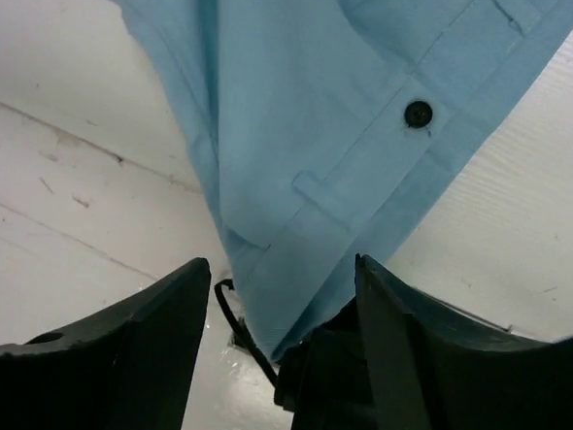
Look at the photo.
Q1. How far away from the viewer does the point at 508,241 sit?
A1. About 28 cm.

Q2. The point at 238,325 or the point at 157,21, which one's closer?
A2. The point at 157,21.

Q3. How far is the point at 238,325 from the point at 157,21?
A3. About 26 cm.

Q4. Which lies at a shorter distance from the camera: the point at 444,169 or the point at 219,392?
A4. The point at 444,169.

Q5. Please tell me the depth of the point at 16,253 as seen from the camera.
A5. About 38 cm.

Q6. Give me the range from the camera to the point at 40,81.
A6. About 33 cm.

